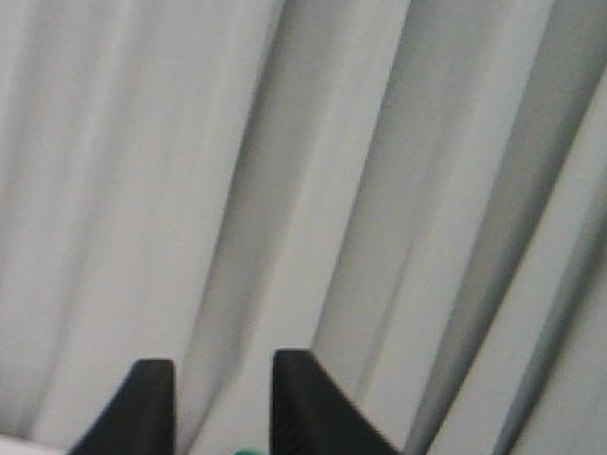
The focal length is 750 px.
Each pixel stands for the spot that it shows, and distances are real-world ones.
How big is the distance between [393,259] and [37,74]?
34.6 centimetres

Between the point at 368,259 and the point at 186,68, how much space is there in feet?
0.780

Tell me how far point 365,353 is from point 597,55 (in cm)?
32.7

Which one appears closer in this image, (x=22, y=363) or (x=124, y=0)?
(x=124, y=0)

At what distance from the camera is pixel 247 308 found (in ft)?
2.229

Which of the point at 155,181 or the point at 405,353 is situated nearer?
the point at 155,181

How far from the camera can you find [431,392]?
75.4cm

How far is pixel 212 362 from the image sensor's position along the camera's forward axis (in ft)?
2.323

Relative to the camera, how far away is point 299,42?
24.82 inches

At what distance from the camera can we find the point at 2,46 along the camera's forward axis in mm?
577

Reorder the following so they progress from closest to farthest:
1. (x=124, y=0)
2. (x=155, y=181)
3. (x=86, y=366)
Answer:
1. (x=124, y=0)
2. (x=155, y=181)
3. (x=86, y=366)

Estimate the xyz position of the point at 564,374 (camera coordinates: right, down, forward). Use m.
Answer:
(0.242, 0.137, 0.731)

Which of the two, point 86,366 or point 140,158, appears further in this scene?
point 86,366

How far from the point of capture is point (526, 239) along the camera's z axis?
2.298ft

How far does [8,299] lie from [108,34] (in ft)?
0.846

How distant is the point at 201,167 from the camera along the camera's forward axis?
24.66 inches

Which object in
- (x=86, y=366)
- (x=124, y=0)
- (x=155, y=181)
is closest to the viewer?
(x=124, y=0)

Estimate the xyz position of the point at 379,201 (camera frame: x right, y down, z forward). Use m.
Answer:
(0.067, -0.023, 0.681)

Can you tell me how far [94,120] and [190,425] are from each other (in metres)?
0.309

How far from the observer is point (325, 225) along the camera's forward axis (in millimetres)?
650

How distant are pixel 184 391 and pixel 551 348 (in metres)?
0.350

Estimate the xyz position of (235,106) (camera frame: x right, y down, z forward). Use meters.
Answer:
(-0.056, -0.100, 0.618)

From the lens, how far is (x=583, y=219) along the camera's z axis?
672 millimetres
